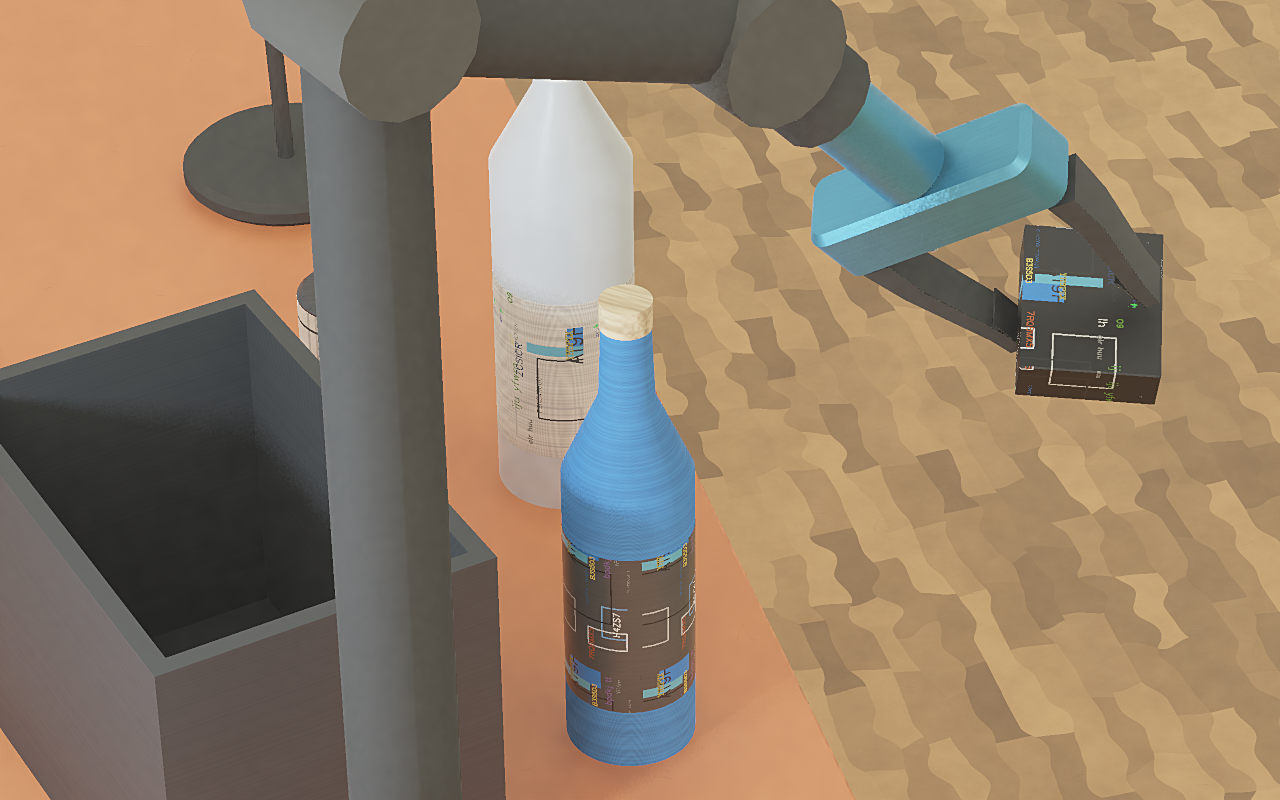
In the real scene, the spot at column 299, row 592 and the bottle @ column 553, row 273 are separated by 0.25 metres, point to point.
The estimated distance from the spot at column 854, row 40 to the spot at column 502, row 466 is 2.41 metres.
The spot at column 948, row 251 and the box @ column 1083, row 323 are 2.43 metres apart.
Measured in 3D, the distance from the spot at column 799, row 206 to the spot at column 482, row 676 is 2.45 metres.
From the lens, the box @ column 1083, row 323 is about 2.15 metres away.
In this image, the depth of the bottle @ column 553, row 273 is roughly 2.50 metres.
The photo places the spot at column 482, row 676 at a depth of 2.23 metres.
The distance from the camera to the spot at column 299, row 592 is 2.46 metres.
